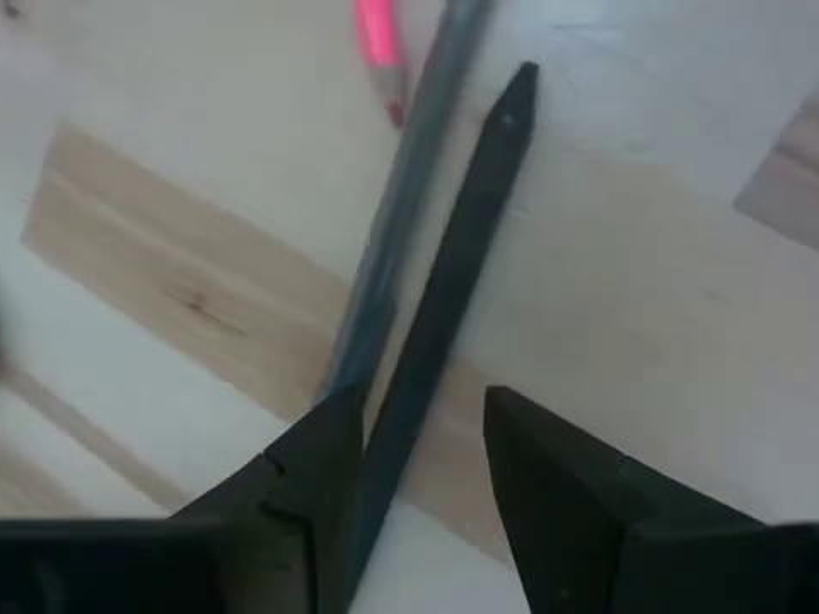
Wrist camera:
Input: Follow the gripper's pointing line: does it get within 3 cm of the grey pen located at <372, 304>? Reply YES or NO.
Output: YES.
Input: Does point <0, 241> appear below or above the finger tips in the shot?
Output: Above.
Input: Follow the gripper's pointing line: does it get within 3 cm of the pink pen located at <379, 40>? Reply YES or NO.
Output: NO.
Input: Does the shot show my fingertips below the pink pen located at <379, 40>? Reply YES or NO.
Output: YES.
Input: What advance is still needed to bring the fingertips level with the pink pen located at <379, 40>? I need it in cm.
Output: 3.6
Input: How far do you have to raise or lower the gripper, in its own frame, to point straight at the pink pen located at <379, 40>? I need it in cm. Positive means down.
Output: -6.8
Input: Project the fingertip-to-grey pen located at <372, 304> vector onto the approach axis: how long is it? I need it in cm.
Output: 2.6
